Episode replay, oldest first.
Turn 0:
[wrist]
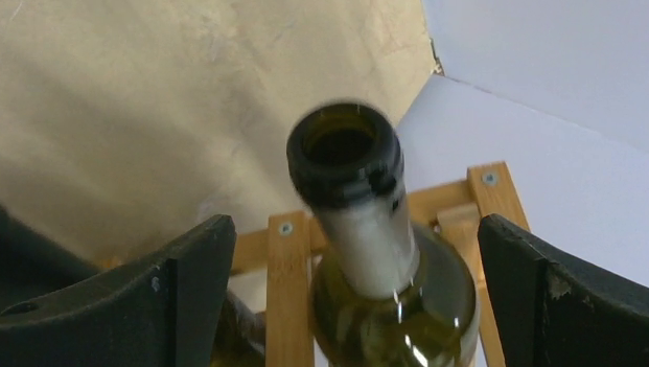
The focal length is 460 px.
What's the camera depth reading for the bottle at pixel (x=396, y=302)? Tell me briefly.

It's about 16.6 centimeters away.

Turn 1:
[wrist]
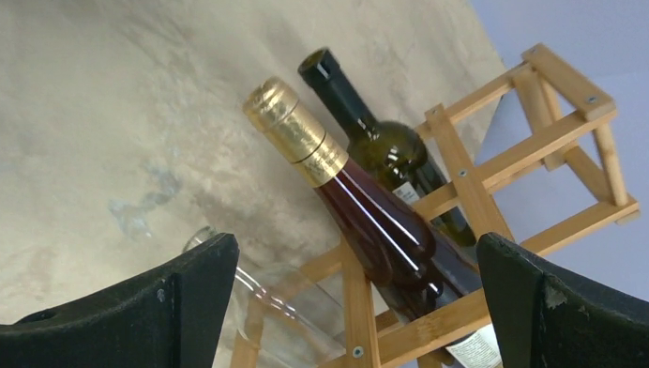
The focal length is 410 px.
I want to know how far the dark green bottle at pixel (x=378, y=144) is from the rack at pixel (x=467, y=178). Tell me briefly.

About 7.8 centimeters.

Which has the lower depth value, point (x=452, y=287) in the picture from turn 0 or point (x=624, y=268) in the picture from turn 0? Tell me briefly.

Point (x=452, y=287) in the picture from turn 0 is closer to the camera.

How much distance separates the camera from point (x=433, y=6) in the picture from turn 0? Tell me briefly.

Looks like 41.3 centimeters.

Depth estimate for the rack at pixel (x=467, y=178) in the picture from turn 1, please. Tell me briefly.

I'd say 30.1 centimeters.

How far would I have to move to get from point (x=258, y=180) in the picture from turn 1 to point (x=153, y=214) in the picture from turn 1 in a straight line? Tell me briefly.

roughly 9.2 centimeters

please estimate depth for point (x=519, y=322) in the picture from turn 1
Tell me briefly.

10.6 centimeters, roughly.

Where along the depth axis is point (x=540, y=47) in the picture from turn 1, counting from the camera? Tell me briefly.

Looks like 35.8 centimeters.

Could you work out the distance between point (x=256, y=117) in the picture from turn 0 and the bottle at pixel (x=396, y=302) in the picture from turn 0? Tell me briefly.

Around 17.6 centimeters.

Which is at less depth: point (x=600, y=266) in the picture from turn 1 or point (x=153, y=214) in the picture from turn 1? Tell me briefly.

Point (x=153, y=214) in the picture from turn 1 is the nearer one.

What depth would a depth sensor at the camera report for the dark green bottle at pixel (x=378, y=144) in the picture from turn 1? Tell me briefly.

Around 33.7 centimeters.

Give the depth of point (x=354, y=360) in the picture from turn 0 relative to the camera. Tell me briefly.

About 18.2 centimeters.

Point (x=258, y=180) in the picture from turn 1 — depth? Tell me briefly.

Roughly 37.7 centimeters.

